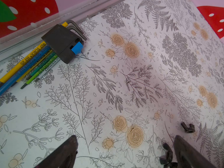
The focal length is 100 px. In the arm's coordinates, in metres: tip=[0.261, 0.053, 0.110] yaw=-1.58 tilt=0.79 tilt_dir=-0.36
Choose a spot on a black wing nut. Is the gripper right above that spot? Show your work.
Black wing nut: pixel (167, 158)
Where the gripper would land: (107, 127)
Offset right in the picture ≈ 0.127 m
Offset up in the picture ≈ -0.063 m
Picture right, in the arm's axes = (cos(yaw), sin(yaw)) = (cos(-1.58), sin(-1.58)) = (-0.009, -1.000)
Picture up, in the arm's axes = (-sin(yaw), cos(yaw)) = (1.000, -0.009)
Move = offset right × picture right + offset up × picture up = 0.127 × (-0.009, -1.000) + (-0.063) × (1.000, -0.009) = (-0.064, -0.126) m
Goal = tip + move = (0.261, 0.053) + (-0.064, -0.126) = (0.197, -0.073) m
Length of the move = √((-0.064)² + (-0.126)²) = 0.141 m
Lined up (within 0.02 m)? 0.141 ≥ 0.02, so no
